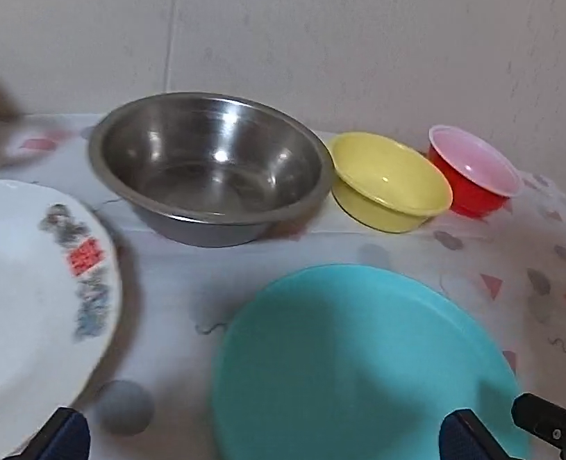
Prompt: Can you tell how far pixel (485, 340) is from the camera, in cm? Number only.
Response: 27.6

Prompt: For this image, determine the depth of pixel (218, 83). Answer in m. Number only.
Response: 0.423

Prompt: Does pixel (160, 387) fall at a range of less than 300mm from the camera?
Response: yes

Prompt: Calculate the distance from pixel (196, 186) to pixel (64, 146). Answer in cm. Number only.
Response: 13.3

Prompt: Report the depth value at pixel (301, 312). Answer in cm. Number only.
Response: 26.2

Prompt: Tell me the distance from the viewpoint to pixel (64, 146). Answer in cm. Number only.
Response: 34.7

